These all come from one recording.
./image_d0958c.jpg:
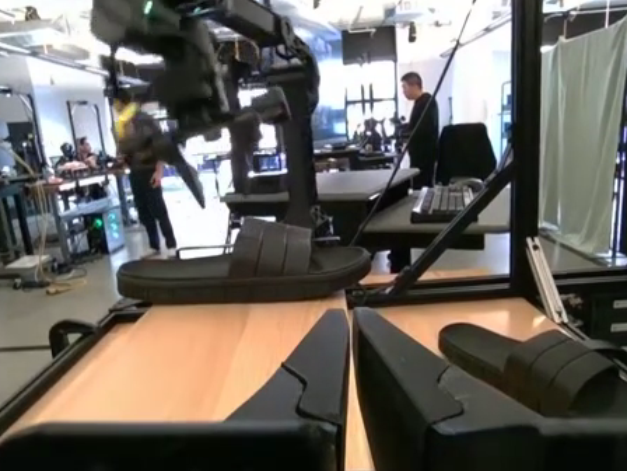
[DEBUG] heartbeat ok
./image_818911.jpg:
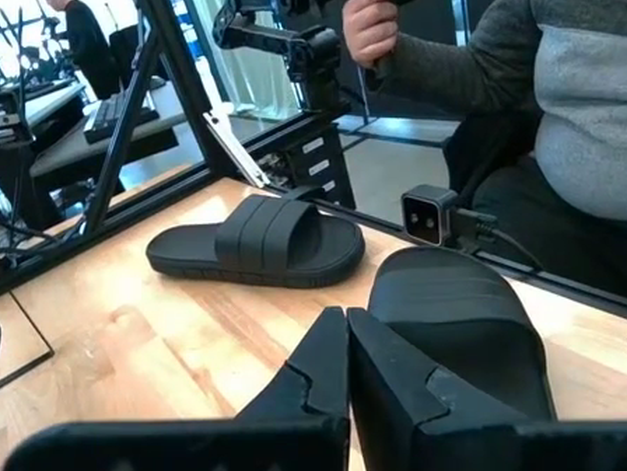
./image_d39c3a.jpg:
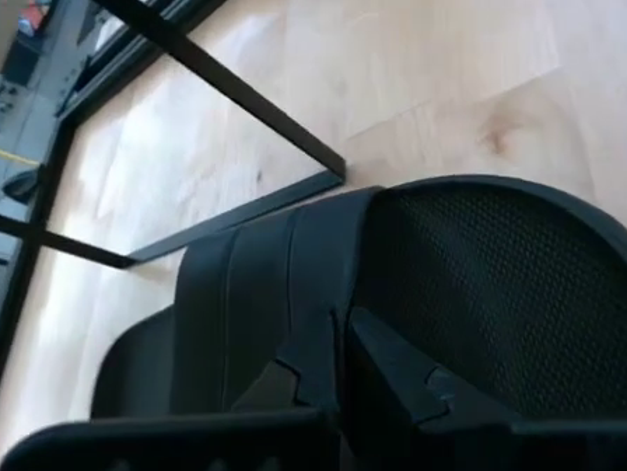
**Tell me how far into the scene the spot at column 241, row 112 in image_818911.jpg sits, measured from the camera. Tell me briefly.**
Roughly 4.26 m from the viewpoint.

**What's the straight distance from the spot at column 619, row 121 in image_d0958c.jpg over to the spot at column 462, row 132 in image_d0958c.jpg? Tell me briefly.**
Around 1.03 m, point to point.

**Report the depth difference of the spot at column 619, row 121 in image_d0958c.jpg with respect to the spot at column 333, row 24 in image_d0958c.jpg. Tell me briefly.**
I'd say -1.43 m.

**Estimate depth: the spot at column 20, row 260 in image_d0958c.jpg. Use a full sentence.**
The camera is 3.87 m from the spot at column 20, row 260 in image_d0958c.jpg.

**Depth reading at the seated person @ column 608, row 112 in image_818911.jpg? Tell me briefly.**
0.62 m from the camera.

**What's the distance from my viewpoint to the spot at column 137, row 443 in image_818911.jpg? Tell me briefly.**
Somewhere near 0.03 m.

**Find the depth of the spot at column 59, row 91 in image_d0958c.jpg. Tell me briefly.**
Roughly 4.73 m from the viewpoint.

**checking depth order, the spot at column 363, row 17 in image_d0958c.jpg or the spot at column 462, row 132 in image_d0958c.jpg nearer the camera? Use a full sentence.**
Pretty sure it's the spot at column 462, row 132 in image_d0958c.jpg.

